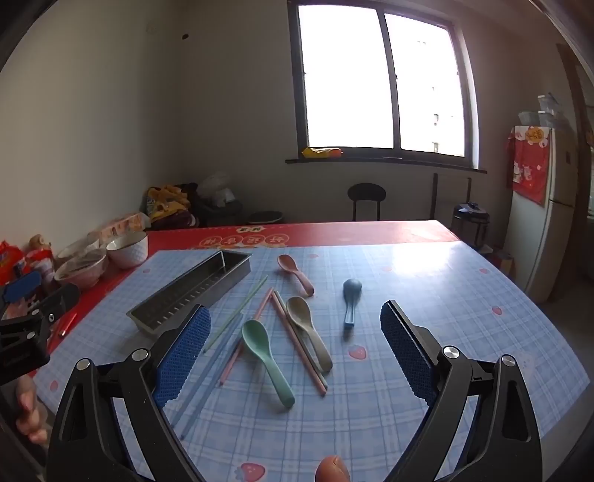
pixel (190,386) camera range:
23.6 cm.
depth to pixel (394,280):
43.9 cm.
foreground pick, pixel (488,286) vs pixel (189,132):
Pixel (488,286).
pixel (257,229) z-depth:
78.5 cm.
